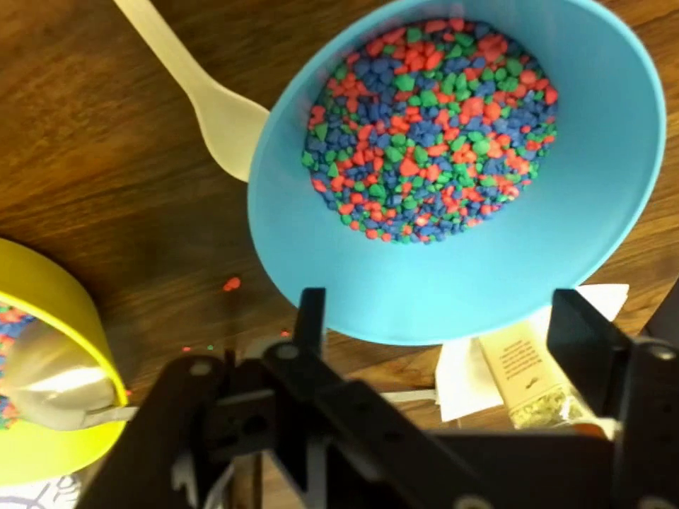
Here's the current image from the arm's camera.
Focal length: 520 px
<question>Tell me the distance between the camera and the pale utensil at column 232, row 127. A rough figure will do.</question>
<answer>10 in.</answer>
<question>how far away is the blue bowl at column 429, row 290 from the camera in this shot
A rough figure will do.</question>
<answer>11 in.</answer>
<question>farther from camera: the spot at pixel column 200, row 164 than the spot at pixel column 374, row 22? (yes/no)</question>
<answer>Yes.</answer>
